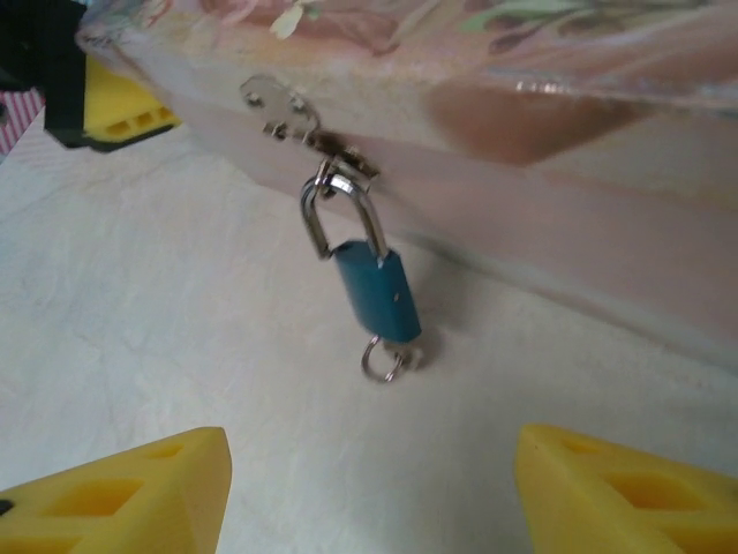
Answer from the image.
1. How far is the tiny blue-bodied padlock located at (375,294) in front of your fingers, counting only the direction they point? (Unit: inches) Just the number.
1.5
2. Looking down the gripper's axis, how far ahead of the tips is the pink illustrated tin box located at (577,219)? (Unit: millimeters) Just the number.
6
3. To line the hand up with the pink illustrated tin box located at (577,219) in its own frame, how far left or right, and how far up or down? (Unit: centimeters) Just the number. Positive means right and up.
3.5, 4.8
